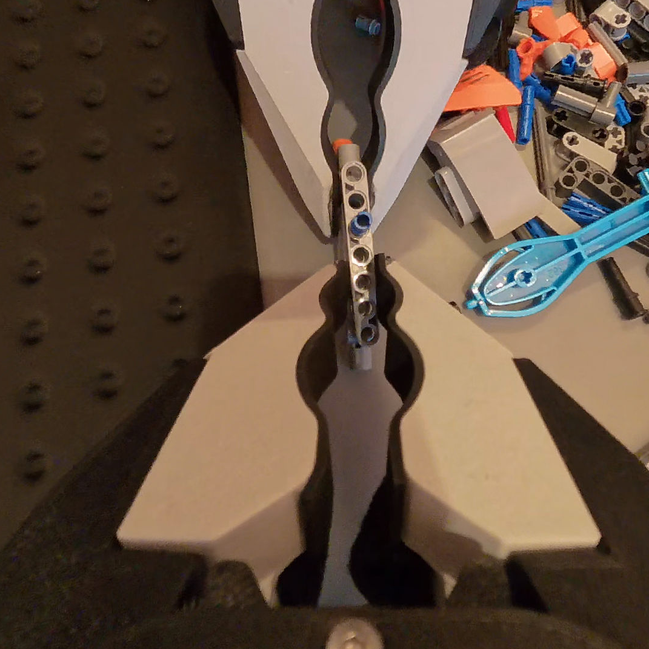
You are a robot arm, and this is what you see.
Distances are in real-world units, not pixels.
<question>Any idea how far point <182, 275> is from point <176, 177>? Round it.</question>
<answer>0.04 meters.</answer>
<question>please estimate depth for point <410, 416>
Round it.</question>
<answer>0.08 meters.</answer>
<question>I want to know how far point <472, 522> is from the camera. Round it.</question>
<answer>0.06 meters.</answer>
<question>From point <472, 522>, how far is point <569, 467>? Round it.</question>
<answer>0.02 meters.</answer>
